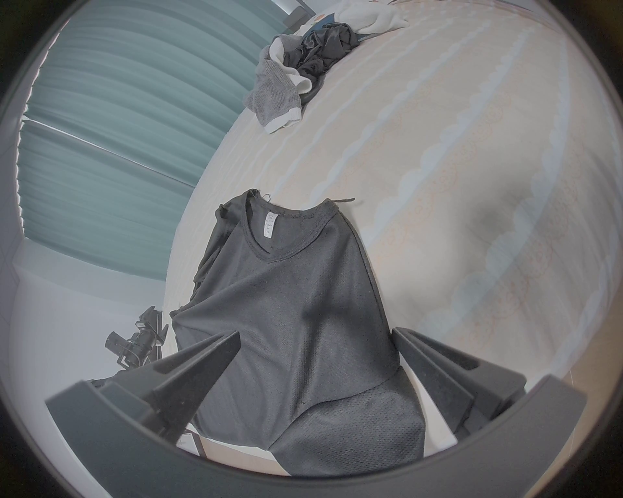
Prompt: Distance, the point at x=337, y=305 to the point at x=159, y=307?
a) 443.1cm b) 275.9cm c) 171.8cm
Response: b

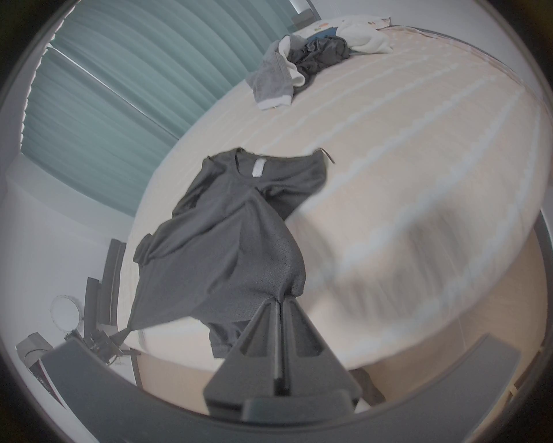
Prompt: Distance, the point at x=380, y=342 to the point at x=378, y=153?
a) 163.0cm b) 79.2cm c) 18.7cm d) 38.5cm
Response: c

